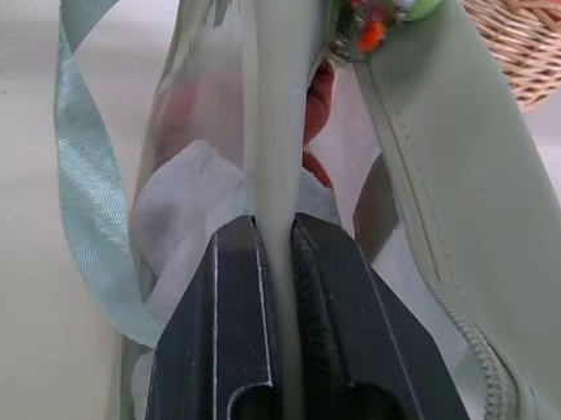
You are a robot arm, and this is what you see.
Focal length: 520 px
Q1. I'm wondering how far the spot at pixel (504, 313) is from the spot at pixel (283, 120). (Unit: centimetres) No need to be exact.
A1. Roughly 5 cm.

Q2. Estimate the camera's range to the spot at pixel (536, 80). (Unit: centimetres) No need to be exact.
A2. Its depth is about 45 cm.

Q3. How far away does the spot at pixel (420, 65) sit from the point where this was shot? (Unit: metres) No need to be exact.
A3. Roughly 0.12 m.

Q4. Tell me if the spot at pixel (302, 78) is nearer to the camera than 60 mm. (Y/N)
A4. N.

